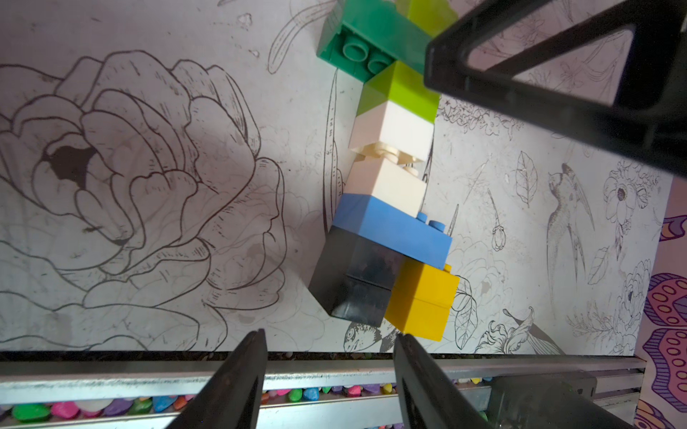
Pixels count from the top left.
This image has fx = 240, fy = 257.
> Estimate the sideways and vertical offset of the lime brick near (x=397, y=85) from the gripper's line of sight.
right 32 mm / up 86 mm
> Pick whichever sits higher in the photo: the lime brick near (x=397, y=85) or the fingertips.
the lime brick near (x=397, y=85)
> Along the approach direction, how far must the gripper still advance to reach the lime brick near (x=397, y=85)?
69 mm
